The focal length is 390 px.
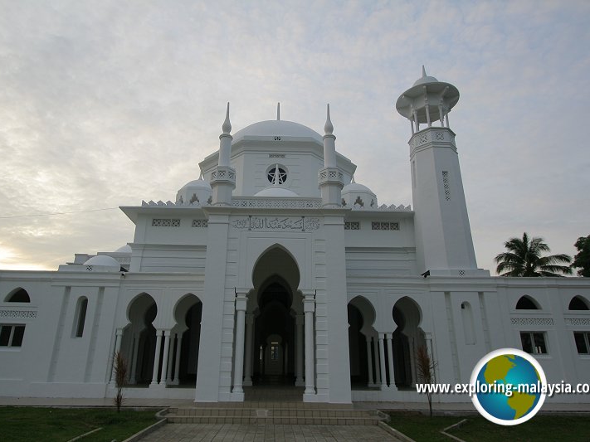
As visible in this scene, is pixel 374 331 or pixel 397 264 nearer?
pixel 374 331

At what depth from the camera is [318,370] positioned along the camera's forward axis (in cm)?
1195

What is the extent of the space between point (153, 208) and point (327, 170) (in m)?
9.13

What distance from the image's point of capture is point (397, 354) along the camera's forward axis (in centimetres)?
1787

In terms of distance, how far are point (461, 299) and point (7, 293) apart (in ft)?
58.0

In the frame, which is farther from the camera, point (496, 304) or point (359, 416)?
point (496, 304)

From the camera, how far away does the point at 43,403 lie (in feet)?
39.9

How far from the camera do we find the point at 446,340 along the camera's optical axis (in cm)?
1441

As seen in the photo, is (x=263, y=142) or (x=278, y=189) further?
(x=263, y=142)

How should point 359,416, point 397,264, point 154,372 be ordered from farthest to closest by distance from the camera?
point 397,264, point 154,372, point 359,416

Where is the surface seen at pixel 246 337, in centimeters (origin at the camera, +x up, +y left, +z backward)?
(-464, 193, -1536)

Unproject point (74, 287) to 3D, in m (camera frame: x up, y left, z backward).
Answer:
(-2.58, 8.58, -14.74)

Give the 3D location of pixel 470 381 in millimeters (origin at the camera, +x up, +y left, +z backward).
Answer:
(-5718, -6215, -13864)

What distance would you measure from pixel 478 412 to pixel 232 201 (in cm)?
1023

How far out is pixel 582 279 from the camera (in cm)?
1561

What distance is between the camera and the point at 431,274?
1578 centimetres

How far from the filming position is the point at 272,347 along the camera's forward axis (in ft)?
63.9

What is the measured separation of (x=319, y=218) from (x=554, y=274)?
20.8 metres

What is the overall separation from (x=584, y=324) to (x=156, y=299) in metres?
16.6

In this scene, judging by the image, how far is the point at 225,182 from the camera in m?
13.5

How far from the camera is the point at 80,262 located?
2013 centimetres

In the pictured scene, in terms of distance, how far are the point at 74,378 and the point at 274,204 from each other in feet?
31.3

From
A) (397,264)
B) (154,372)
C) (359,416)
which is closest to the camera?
(359,416)
